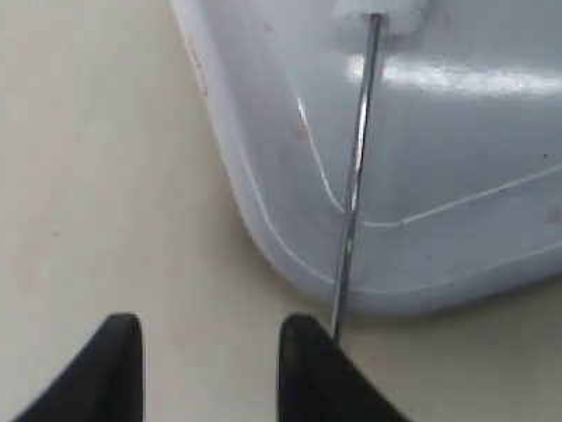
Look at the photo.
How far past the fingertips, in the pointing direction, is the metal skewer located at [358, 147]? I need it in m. 0.051 m.
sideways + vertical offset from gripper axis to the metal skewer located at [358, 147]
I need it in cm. 3.3 cm to the right, 2.3 cm up.
